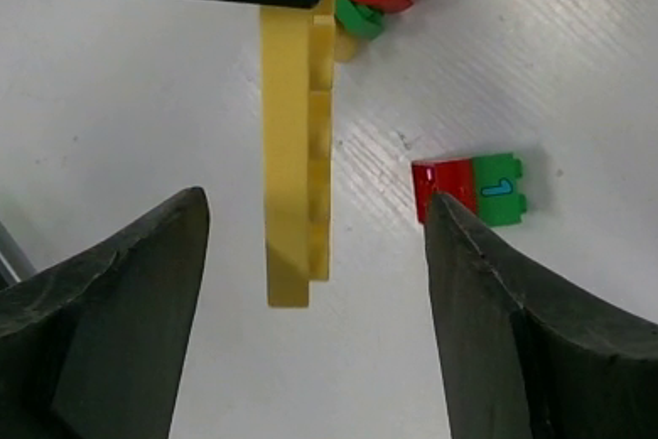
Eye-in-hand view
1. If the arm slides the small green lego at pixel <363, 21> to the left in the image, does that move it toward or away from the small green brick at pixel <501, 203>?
away from
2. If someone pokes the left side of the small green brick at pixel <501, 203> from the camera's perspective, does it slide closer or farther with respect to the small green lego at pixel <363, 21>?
farther
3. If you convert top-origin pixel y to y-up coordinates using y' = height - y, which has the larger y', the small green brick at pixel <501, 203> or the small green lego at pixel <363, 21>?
the small green lego
